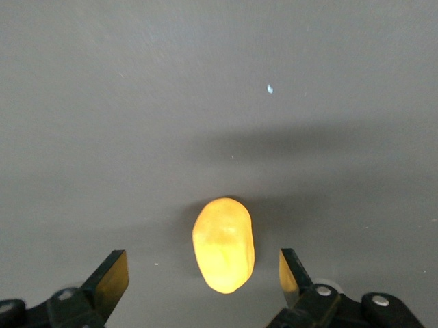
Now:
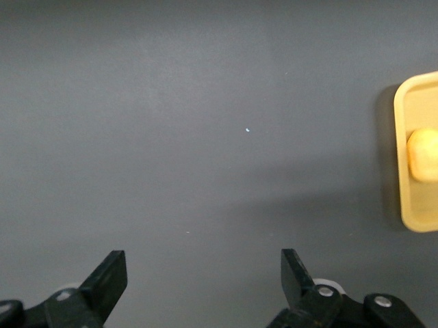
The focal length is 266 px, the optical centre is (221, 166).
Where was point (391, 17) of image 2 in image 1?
out of view
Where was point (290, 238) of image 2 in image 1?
[326, 276]
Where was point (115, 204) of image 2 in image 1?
[25, 216]
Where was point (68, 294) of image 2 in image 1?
on the gripper
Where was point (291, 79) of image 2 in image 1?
out of view
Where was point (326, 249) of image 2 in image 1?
[382, 292]
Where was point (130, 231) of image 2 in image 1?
[56, 262]
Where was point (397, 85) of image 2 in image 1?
out of view
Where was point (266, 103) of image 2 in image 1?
[309, 37]
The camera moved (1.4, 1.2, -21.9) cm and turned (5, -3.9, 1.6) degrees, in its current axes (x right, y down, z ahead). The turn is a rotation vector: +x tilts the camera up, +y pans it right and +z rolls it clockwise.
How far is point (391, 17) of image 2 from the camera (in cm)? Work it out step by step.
In image 1: out of view, so can't triangulate
Depth ~ 42.0 cm
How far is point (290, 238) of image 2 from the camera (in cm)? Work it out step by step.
In image 1: (326, 276)
Lens distortion: small
Corrected for the turn = (326, 276) rotated by (-5, 3.9, -1.6) degrees = (356, 305)
Parallax in y = 305 - 238 = 67 px
Pixels from centre = 305 - 166 = 139 px
Depth = (focal length * move down - pixels from centre * move ahead) / parallax = (266 * 1.2 - 139 * (-21.9)) / 67 = (319.2 - (-3044.1)) / 67 = 3363.3 / 67 = 50.2 cm
